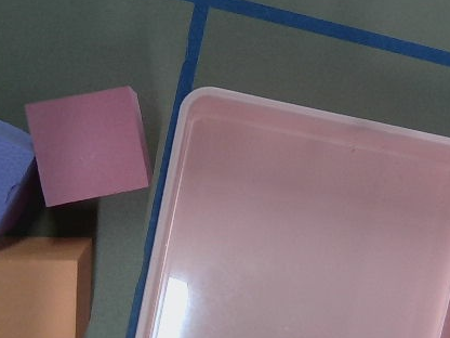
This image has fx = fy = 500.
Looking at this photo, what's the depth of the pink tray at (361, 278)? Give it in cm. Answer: In this image, the depth of the pink tray at (361, 278) is roughly 37.6 cm.
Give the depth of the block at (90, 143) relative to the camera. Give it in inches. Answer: The distance between the lens and the block at (90, 143) is 11.4 in.
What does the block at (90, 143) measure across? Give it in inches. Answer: A grasp on the block at (90, 143) requires a jaw opening of about 2.5 in.
